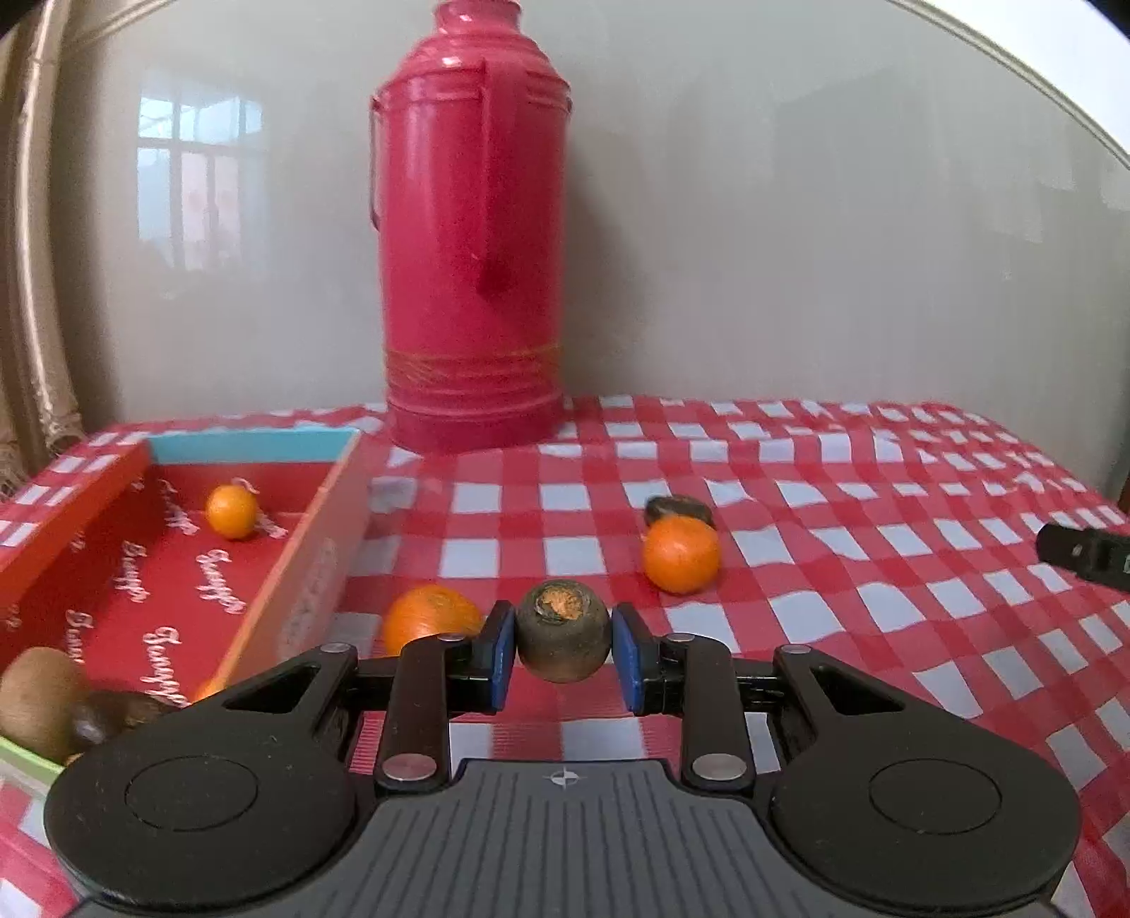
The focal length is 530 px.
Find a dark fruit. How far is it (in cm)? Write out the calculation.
Pixel: (563, 623)
Edge pixels: (563, 580), (563, 682)
Size in the image = 682 - 580 = 102 px
Actual size ≈ 2.7 cm
Distance = focal length × actual size / size in the image = 530 × 2.7 / 102 = 14.0 cm
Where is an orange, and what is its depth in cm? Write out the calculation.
Pixel: (680, 546)
Edge pixels: (681, 516), (681, 594)
Size in the image = 594 - 516 = 78 px
Actual size ≈ 3.8 cm
Distance = focal length × actual size / size in the image = 530 × 3.8 / 78 = 25.8 cm
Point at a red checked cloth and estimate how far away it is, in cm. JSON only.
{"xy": [876, 530], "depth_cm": 30.8}
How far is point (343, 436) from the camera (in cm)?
28.4
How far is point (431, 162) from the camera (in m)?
0.292
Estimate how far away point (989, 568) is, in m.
0.264
